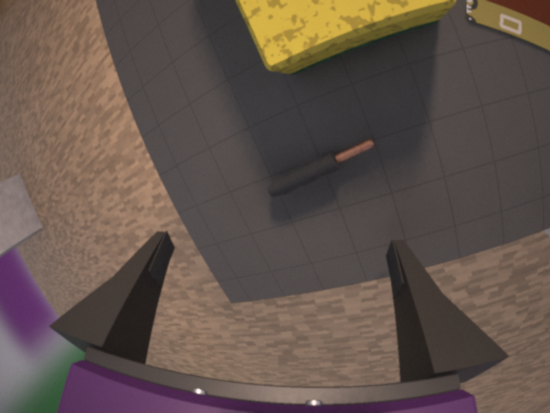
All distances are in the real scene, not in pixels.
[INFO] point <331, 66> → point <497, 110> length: 7.6 centimetres
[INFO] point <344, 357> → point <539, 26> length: 144.7 centimetres
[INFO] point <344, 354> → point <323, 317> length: 28.8 centimetres
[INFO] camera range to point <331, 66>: 10.6 centimetres
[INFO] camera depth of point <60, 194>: 153.0 centimetres
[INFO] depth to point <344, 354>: 121.1 centimetres
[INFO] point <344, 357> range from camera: 121.9 centimetres
